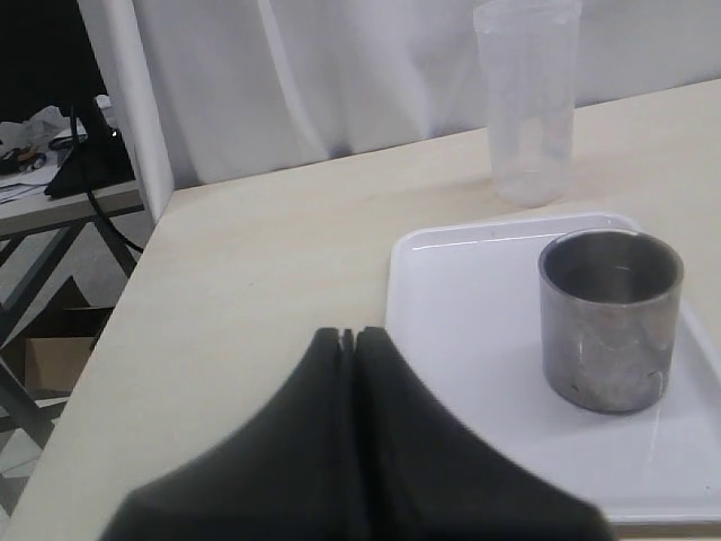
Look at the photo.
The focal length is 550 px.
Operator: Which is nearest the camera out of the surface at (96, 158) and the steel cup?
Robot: The steel cup.
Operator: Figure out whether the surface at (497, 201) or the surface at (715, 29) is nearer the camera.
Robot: The surface at (497, 201).
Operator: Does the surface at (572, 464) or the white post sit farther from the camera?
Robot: The white post.
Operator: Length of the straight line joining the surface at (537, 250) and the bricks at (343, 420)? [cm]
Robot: I can't tell, because I don't see any bricks.
